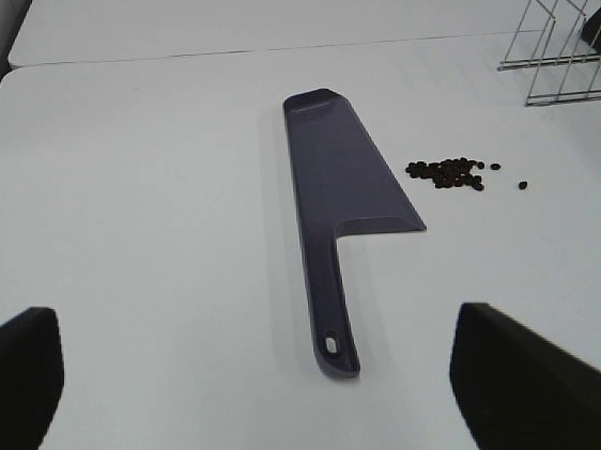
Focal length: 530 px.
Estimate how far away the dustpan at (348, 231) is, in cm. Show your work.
Physical span ≈ 11.7 cm
Opposite edges: (299, 238), (422, 223)
Span in the image = √((422 - 299)² + (238 - 223)²) = 124 px
Depth = focal length × physical span / span in the image = 530 × 11.7 / 124 = 50.0 cm
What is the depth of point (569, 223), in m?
0.489
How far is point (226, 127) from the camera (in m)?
0.588
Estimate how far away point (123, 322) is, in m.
0.423
